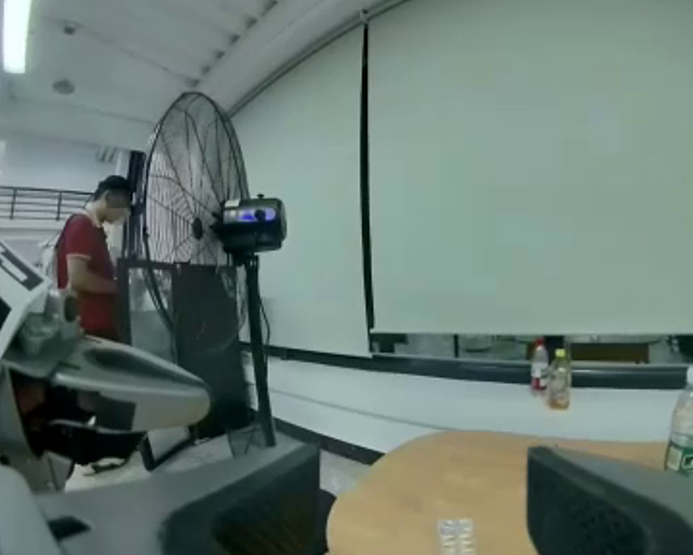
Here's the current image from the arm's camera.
Of pixel (547,305) and pixel (347,199), the camera is closer to pixel (547,305).
Of pixel (501,124) and pixel (591,209), the camera is closer to pixel (591,209).
Of pixel (378,47) and pixel (482,492), the camera is closer to pixel (482,492).
In the real scene, pixel (347,199) and pixel (501,124) are separated by eighty-four centimetres, point to point.
From the viewpoint of this photo, pixel (333,118) is one hundred sixty-seven centimetres away.
